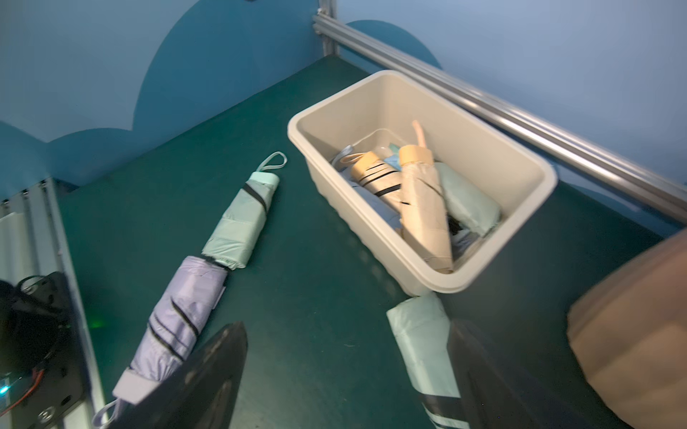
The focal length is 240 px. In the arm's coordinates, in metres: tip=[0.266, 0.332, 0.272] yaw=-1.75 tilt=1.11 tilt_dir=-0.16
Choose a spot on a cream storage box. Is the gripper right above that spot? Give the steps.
Cream storage box: pixel (409, 265)
Where the gripper would land: (351, 381)
Gap right in the picture ≈ 0.061 m
Gap up in the picture ≈ 0.083 m
Picture right, in the arm's axes = (cos(yaw), sin(yaw)) = (cos(-1.75), sin(-1.75)) = (-0.178, -0.984)
Picture up, in the arm's axes = (-sin(yaw), cos(yaw)) = (0.984, -0.178)
Move = gap right * picture right + gap up * picture up = 0.061 * (-0.178, -0.984) + 0.083 * (0.984, -0.178) = (0.071, -0.075) m
Goal = tip + move = (0.266, 0.332) + (0.071, -0.075) = (0.337, 0.257) m
Length of the move = sqrt(0.071^2 + (-0.075)^2) = 0.103 m
Lined up (within 0.02 m)? 0.103 >= 0.02, so no
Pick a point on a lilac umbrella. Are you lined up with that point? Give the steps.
Lilac umbrella: pixel (178, 316)
Where the gripper would land: (351, 381)
Gap right in the picture ≈ -0.222 m
Gap up in the picture ≈ 0.062 m
Picture right, in the arm's axes = (cos(yaw), sin(yaw)) = (cos(-1.75), sin(-1.75)) = (-0.178, -0.984)
Picture up, in the arm's axes = (-sin(yaw), cos(yaw)) = (0.984, -0.178)
Move = gap right * picture right + gap up * picture up = -0.222 * (-0.178, -0.984) + 0.062 * (0.984, -0.178) = (0.101, 0.207) m
Goal = tip + move = (0.266, 0.332) + (0.101, 0.207) = (0.367, 0.539) m
Length of the move = sqrt(0.101^2 + 0.207^2) = 0.230 m
Lined up (within 0.02 m)? 0.230 >= 0.02, so no
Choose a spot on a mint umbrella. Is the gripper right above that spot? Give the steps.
Mint umbrella: pixel (241, 223)
Where the gripper would land: (351, 381)
Gap right in the picture ≈ -0.173 m
Gap up in the picture ≈ 0.193 m
Picture right, in the arm's axes = (cos(yaw), sin(yaw)) = (cos(-1.75), sin(-1.75)) = (-0.178, -0.984)
Picture up, in the arm's axes = (-sin(yaw), cos(yaw)) = (0.984, -0.178)
Move = gap right * picture right + gap up * picture up = -0.173 * (-0.178, -0.984) + 0.193 * (0.984, -0.178) = (0.221, 0.136) m
Goal = tip + move = (0.266, 0.332) + (0.221, 0.136) = (0.487, 0.468) m
Length of the move = sqrt(0.221^2 + 0.136^2) = 0.259 m
Lined up (within 0.02 m)? 0.259 >= 0.02, so no
